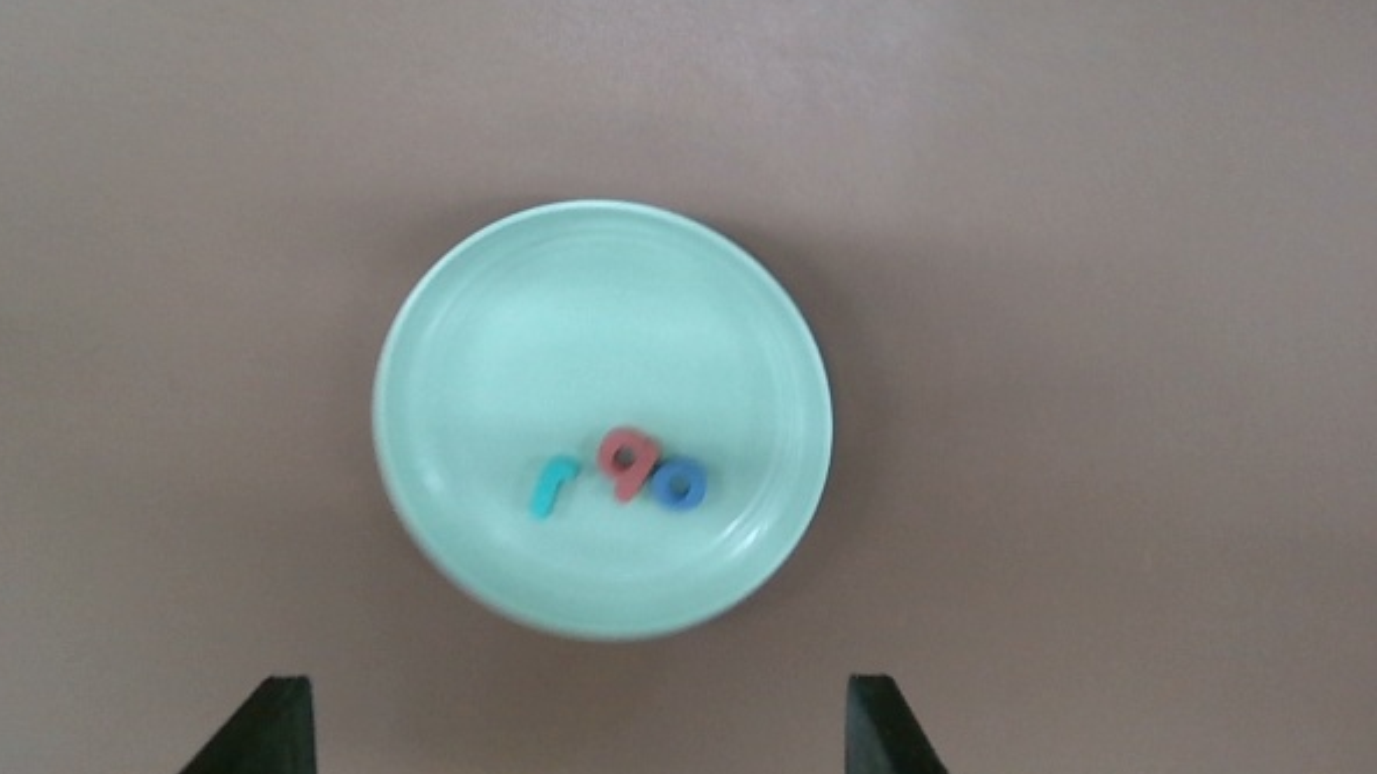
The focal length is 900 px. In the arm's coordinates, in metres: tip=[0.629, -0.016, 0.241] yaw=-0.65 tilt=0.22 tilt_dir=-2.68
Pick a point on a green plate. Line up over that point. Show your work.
Green plate: at (589, 319)
Spot straight below the gripper: (668, 341)
Error right in the picture ≈ -0.035 m
Error up in the picture ≈ 0.010 m
Picture right, in the arm's axes = (cos(yaw), sin(yaw)) = (cos(-0.65), sin(-0.65)) = (0.796, -0.605)
Picture up, in the arm's axes = (-sin(yaw), cos(yaw)) = (0.605, 0.796)
Move = error right · picture right + error up · picture up = -0.035 · (0.796, -0.605) + 0.010 · (0.605, 0.796) = (-0.022, 0.029) m
Goal = tip + move = (0.629, -0.016) + (-0.022, 0.029) = (0.607, 0.013) m
Length of the move = √((-0.022)² + 0.029²) = 0.036 m
Lined up before the move (within 0.02 m)? 0.036 ≥ 0.02, so no
